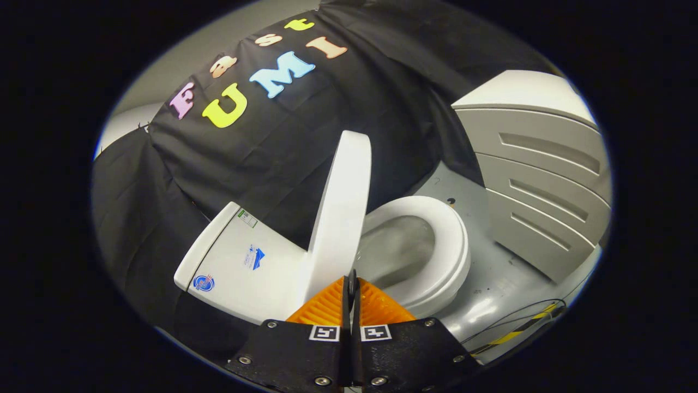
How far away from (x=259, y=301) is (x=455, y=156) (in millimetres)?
1328

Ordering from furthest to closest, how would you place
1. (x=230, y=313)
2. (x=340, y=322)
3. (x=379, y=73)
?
1. (x=379, y=73)
2. (x=230, y=313)
3. (x=340, y=322)

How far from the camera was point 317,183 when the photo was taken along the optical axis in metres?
1.071

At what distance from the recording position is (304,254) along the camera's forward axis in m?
0.535

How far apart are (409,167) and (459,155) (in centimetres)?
36.9

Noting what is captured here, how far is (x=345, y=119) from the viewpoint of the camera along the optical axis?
951 mm

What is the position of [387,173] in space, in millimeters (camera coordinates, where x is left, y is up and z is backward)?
(-205, 226, -1123)

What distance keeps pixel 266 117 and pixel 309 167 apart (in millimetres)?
474

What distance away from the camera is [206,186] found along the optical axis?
919 millimetres

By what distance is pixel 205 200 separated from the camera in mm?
932

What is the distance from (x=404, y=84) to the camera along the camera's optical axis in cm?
85.6

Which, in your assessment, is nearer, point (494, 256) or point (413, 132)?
point (494, 256)

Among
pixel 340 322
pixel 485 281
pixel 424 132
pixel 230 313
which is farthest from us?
pixel 424 132

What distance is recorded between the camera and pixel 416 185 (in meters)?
1.209

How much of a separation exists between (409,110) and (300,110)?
27.68 inches

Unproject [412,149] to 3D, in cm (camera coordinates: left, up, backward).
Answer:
(-38.3, 42.1, -111.0)

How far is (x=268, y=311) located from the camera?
306 mm

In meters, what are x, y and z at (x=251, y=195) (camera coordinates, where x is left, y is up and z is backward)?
(0.681, 0.066, -1.026)

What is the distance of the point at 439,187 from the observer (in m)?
0.978

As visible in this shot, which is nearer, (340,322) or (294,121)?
(340,322)

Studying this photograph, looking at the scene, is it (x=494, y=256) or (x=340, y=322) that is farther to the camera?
(x=494, y=256)

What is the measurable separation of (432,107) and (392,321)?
122.7cm

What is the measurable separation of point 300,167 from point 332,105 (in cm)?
48.0
